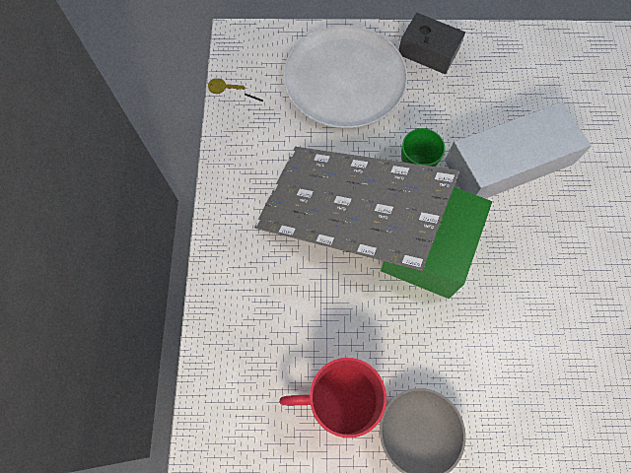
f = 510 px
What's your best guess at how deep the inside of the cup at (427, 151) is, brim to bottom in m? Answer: Approximately 0.055 m.
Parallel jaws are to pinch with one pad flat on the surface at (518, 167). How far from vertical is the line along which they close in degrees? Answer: Approximately 1 deg.
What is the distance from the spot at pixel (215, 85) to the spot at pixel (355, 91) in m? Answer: Approximately 0.225 m.
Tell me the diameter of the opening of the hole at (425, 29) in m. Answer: Approximately 0.018 m.
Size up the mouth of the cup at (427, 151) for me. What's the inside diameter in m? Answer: Approximately 0.056 m.
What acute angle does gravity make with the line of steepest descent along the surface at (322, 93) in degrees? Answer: Approximately 90 deg.
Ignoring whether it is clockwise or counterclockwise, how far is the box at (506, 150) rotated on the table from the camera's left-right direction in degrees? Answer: Approximately 22 deg.
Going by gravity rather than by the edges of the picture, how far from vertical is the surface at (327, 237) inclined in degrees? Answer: Approximately 67 deg.
